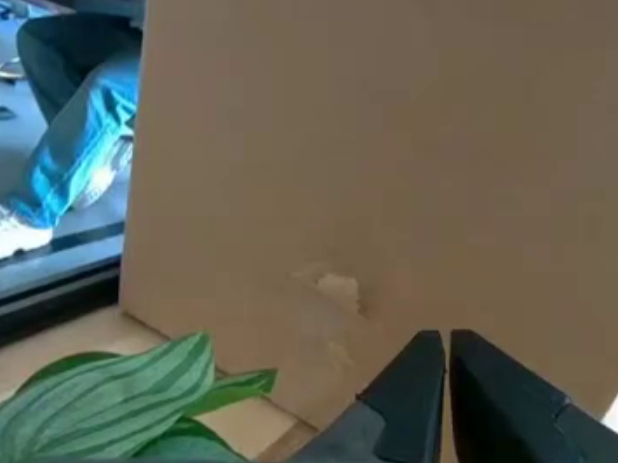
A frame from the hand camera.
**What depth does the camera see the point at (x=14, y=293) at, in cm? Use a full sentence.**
Looking through the camera, the point at (x=14, y=293) is about 30.8 cm away.

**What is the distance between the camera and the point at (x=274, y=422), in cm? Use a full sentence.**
The camera is separated from the point at (x=274, y=422) by 29.0 cm.

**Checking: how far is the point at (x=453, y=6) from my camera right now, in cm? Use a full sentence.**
The distance between the camera and the point at (x=453, y=6) comes out to 19.8 cm.

